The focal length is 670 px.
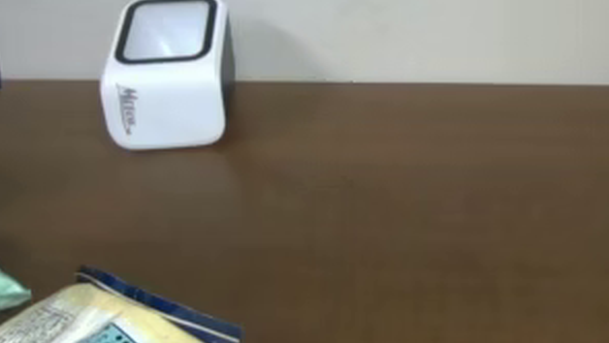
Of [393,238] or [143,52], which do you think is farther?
[143,52]

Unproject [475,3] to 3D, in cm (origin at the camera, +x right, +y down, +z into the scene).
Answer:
(15.0, -14.8, 56.9)

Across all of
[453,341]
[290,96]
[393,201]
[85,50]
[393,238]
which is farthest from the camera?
[85,50]

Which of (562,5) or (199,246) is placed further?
(562,5)

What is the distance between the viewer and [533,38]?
0.572 meters

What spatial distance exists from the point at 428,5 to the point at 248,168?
0.218 m

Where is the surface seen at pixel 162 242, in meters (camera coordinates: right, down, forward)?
(-0.086, 0.044, 0.442)

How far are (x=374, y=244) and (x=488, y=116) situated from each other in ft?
0.651

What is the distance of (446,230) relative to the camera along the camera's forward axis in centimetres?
41.4

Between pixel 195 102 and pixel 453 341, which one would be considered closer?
pixel 453 341

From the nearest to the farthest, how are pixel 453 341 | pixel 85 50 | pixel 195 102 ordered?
1. pixel 453 341
2. pixel 195 102
3. pixel 85 50

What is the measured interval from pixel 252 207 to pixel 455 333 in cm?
18.0

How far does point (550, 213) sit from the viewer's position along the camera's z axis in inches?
16.38

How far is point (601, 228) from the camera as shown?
396 millimetres

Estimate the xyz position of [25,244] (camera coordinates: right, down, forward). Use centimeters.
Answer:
(-17.2, 4.6, 45.8)

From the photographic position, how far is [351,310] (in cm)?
36.3

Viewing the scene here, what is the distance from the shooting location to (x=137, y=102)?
532 mm

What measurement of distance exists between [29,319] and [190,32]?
0.288m

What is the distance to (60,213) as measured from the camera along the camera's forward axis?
486 millimetres

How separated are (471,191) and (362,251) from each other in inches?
3.82

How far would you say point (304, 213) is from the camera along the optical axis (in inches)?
17.74

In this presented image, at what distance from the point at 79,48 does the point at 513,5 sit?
41.4cm

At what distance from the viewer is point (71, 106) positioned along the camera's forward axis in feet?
2.121
